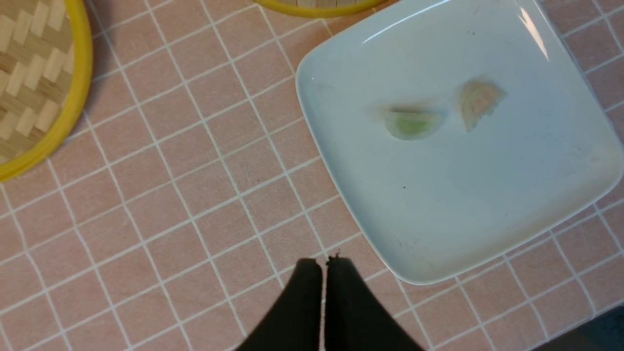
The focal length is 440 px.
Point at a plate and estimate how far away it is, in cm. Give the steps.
Location: (454, 195)
Edge pixels: (338, 189), (572, 61)
Span in pixels = √((572 - 338)² + (189 - 61)²) = 267 px
Real span ≈ 23.8 cm
Depth = focal length × real span / span in pixels = 440 × 23.8 / 267 = 39.2 cm
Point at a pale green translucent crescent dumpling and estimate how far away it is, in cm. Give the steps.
Location: (410, 126)
Edge pixels: (386, 125), (439, 126)
Span in pixels = √((439 - 386)² + (126 - 125)²) = 53 px
Real span ≈ 5.0 cm
Depth = focal length × real span / span in pixels = 440 × 5.0 / 53 = 41.5 cm
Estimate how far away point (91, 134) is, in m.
0.409
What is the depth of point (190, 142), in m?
0.408
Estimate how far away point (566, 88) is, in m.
0.401
